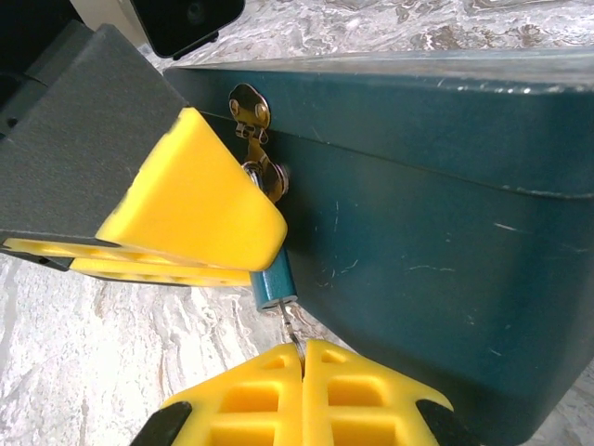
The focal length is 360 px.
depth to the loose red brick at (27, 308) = not in the image
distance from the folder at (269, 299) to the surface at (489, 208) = can't see any folder
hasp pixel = (250, 107)
